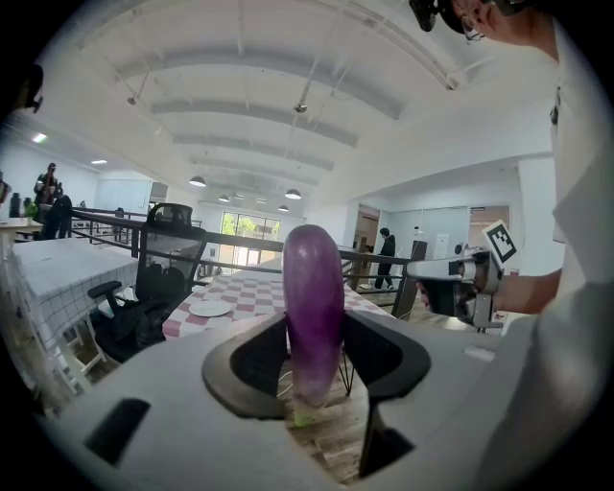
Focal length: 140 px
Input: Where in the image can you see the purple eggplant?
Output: [313, 306]
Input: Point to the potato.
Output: not in this picture
